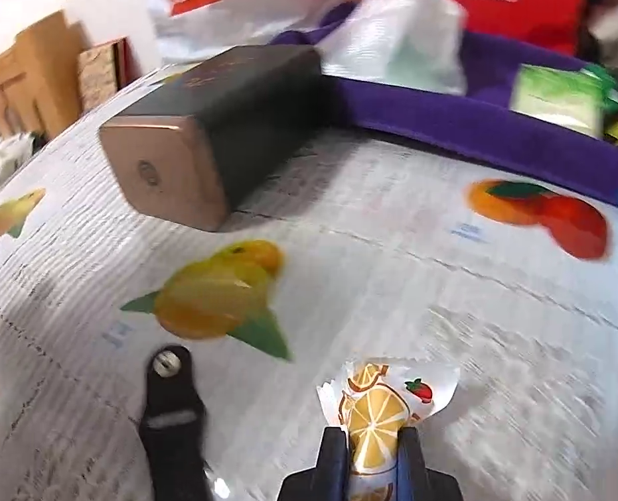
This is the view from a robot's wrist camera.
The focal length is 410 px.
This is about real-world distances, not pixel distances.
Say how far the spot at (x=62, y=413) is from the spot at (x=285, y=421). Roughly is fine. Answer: Roughly 10 cm.
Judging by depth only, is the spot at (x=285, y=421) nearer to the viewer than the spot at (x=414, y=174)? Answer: Yes.
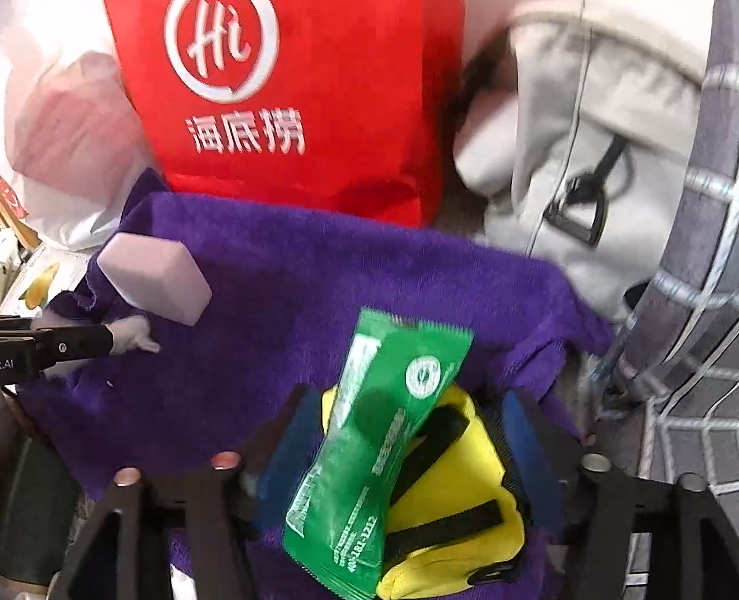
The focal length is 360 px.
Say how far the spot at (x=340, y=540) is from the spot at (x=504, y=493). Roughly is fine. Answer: Roughly 7 cm.
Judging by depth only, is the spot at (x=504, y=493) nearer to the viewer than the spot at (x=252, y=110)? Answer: Yes.
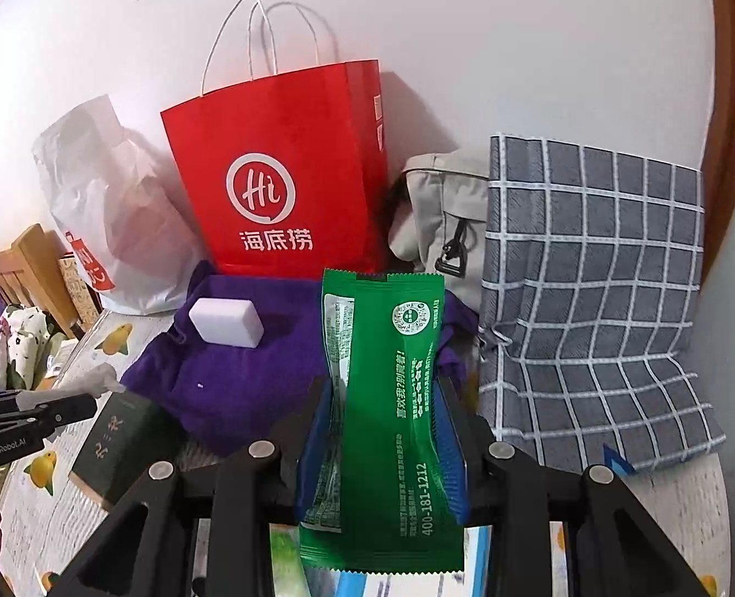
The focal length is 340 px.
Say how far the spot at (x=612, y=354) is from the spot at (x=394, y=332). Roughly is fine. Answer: Roughly 30 cm.
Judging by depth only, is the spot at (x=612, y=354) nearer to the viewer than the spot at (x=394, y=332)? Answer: No.
